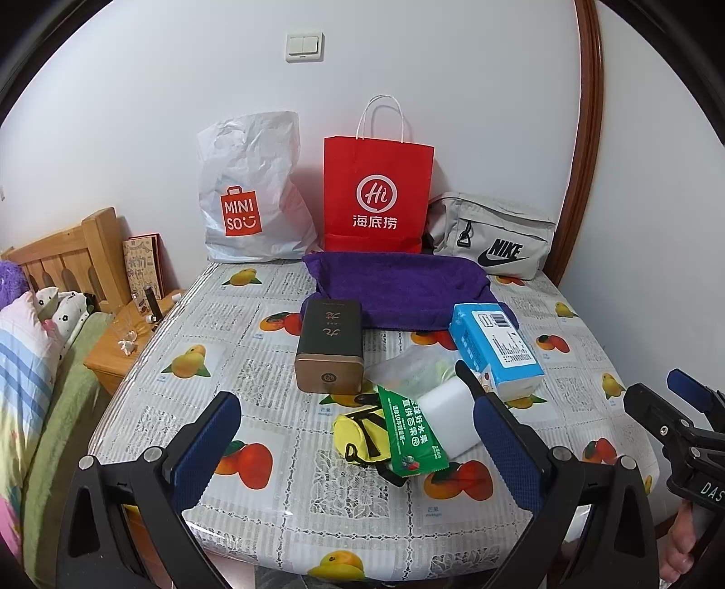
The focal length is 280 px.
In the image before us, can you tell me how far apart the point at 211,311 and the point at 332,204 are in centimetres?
33.4

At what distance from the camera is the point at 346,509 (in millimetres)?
227

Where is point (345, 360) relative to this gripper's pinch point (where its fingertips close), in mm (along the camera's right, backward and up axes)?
(-14, -182, -17)

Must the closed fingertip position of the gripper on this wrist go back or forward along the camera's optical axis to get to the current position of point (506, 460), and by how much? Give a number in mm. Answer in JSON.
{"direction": "back", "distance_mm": 53}

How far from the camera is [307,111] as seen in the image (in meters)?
0.531

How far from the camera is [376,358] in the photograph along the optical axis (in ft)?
1.320

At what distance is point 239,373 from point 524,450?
361 mm

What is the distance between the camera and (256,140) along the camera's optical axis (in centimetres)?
41.7

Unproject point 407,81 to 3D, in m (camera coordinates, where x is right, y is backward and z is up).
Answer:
(0.119, -0.486, 0.559)

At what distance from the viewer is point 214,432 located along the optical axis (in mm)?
82

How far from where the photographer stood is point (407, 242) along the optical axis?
2.025 feet

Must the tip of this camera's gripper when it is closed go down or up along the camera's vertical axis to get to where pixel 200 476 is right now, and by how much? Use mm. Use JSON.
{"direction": "down", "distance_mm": 18}

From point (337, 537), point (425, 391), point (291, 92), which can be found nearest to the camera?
point (337, 537)

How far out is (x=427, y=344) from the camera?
0.430 meters

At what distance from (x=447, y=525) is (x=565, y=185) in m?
0.918

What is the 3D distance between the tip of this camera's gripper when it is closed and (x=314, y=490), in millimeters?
187

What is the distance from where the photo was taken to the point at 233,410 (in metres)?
0.098

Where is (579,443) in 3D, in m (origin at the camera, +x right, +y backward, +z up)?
(0.322, -0.275, -0.187)

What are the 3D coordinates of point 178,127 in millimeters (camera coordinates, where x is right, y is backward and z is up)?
(-490, -511, 509)

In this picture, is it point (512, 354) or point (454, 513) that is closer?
point (454, 513)

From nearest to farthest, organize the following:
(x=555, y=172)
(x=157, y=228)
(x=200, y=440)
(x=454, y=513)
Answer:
1. (x=200, y=440)
2. (x=454, y=513)
3. (x=555, y=172)
4. (x=157, y=228)

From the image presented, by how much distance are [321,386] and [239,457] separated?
0.134m

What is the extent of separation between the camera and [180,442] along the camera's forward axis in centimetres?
6.8

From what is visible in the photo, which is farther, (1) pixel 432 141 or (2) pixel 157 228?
(2) pixel 157 228

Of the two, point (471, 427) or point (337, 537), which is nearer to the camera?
point (337, 537)

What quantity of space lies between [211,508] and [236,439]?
0.091m

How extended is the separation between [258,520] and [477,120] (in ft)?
2.864
